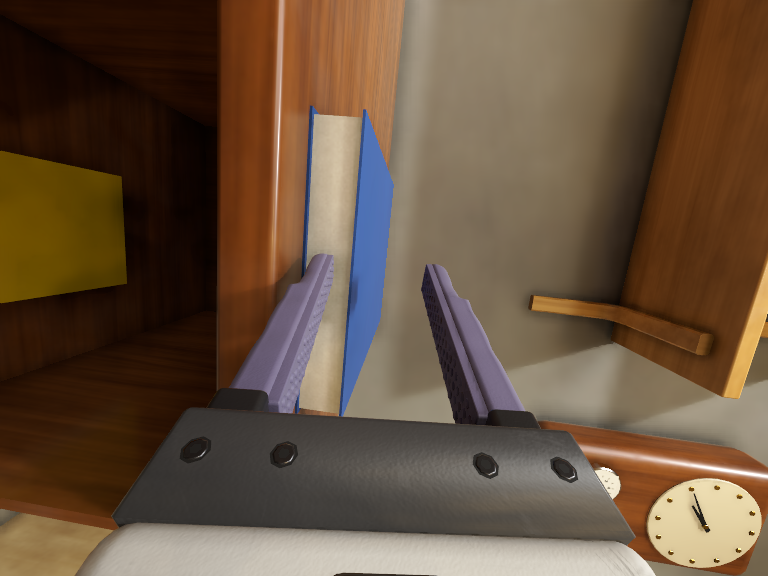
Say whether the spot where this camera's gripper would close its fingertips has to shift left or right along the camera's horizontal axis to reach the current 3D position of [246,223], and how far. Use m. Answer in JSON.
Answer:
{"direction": "left", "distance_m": 0.059}

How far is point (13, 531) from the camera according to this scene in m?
0.671

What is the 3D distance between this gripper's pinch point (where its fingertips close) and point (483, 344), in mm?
79

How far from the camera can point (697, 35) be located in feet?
1.559

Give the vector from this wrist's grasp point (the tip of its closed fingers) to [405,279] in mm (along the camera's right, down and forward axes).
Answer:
(48, -9, 447)

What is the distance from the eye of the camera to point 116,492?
21.5cm

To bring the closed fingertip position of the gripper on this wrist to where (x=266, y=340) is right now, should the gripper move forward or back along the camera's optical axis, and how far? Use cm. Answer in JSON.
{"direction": "back", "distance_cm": 7.4}

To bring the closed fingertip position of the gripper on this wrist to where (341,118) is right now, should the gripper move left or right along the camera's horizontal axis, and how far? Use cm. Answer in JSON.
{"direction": "left", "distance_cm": 2.0}

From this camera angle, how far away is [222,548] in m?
0.040

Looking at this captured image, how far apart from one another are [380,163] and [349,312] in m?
0.127

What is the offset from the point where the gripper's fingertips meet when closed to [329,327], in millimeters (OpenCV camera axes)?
(-30, 33, 11)

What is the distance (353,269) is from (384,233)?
0.168m

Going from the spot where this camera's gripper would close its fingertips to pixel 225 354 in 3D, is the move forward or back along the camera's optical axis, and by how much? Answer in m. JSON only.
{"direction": "back", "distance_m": 0.022}

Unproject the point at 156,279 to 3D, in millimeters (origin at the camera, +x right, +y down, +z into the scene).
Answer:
(-399, -15, 518)

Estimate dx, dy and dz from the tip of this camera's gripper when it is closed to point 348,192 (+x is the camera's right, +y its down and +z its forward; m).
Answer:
(-0.017, -0.044, -0.004)

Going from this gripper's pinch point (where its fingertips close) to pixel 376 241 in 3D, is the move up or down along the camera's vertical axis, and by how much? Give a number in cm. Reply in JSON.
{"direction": "up", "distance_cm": 3.3}

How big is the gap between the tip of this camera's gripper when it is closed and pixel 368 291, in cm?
8.1

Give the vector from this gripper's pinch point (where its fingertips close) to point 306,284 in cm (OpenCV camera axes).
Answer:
(-3.0, 0.7, -4.1)

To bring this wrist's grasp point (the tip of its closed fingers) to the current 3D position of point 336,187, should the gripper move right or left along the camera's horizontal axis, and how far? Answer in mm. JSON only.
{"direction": "left", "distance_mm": 23}

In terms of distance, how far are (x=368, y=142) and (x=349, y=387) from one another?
0.157m
